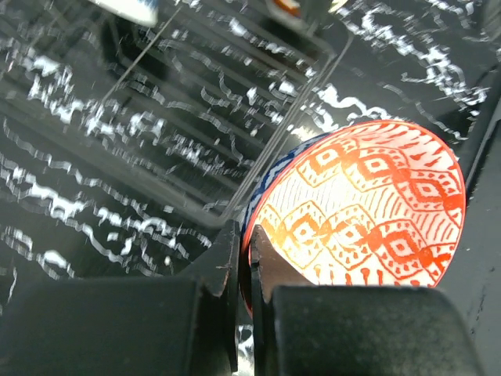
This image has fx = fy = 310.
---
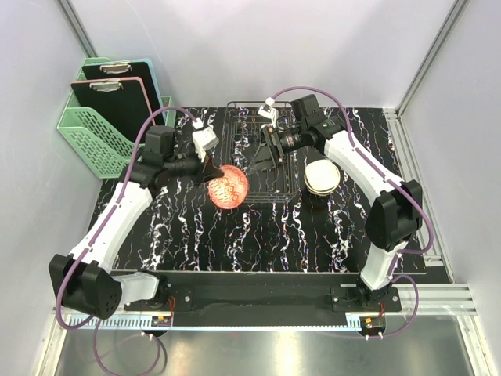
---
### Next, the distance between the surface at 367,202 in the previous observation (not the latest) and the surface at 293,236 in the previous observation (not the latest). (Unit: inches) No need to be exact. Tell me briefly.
Approximately 2 inches.

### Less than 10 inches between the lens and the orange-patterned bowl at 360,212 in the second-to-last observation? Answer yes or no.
yes

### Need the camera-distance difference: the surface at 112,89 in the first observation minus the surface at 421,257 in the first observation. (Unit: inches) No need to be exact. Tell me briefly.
By about 9 inches.

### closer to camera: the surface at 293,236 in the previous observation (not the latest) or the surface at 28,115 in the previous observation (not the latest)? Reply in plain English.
Looks like the surface at 293,236 in the previous observation (not the latest).

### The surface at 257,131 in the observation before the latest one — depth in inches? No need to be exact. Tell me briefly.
Somewhere near 15 inches.

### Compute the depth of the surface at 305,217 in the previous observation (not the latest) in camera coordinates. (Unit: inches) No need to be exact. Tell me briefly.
Looks like 7 inches.

